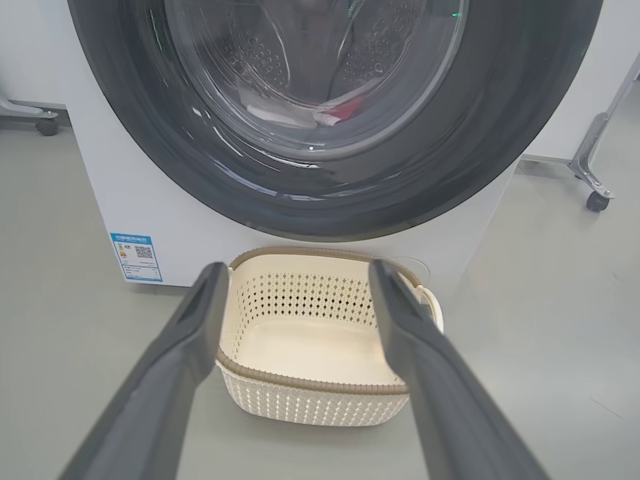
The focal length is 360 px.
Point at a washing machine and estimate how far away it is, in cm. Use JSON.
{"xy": [313, 93], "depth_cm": 47.1}
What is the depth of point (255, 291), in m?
0.586
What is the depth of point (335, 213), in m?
0.446
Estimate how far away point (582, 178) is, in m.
1.076
